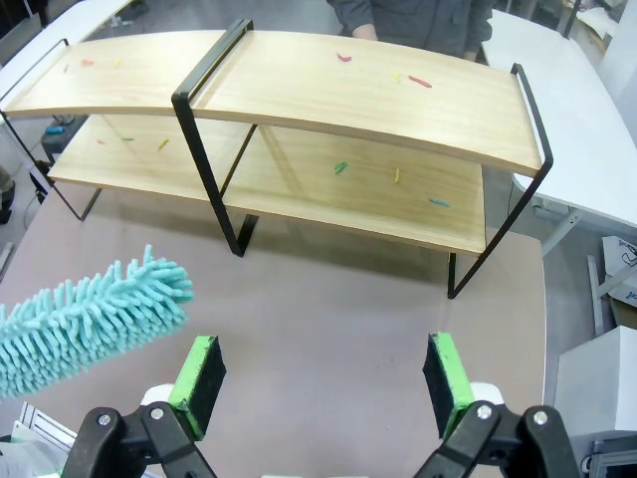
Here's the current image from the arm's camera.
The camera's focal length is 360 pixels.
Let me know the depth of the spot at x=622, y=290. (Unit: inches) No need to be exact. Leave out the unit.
45
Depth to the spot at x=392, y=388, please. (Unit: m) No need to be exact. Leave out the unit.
0.54
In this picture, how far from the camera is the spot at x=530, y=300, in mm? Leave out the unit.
609
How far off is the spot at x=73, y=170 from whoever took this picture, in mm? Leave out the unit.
572
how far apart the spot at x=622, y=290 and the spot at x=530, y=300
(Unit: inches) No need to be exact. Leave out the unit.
42
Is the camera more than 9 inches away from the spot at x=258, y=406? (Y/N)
Y
